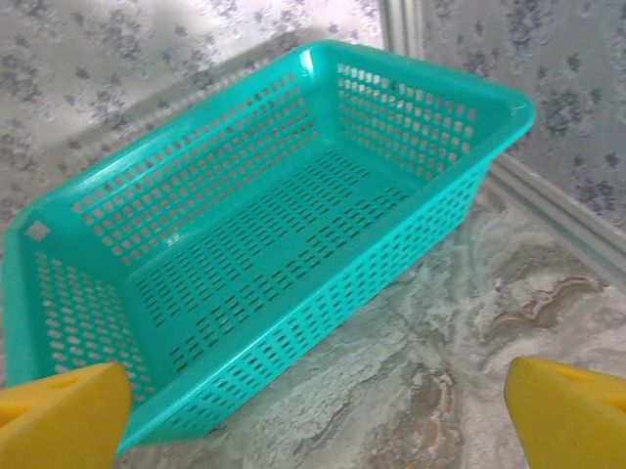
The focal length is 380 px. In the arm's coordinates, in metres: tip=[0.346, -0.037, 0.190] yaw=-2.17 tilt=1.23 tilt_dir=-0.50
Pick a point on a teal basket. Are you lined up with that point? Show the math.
Teal basket: pixel (205, 254)
Going straight down, the gripper lands: below the picture
Gap right in the picture ≈ -0.157 m
Gap up in the picture ≈ 0.212 m
Picture right, in the arm's axes = (cos(yaw), sin(yaw)) = (cos(-2.17), sin(-2.17)) = (-0.564, -0.826)
Picture up, in the arm's axes = (-sin(yaw), cos(yaw)) = (0.826, -0.564)
Move = gap right · picture right + gap up · picture up = -0.157 · (-0.564, -0.826) + 0.212 · (0.826, -0.564) = (0.264, 0.010) m
New position = tip + move = (0.346, -0.037) + (0.264, 0.010) = (0.610, -0.027) m
Distance to move = √(0.264² + 0.010²) = 0.264 m
Lined up (within 0.02 m)? 0.264 ≥ 0.02, so no
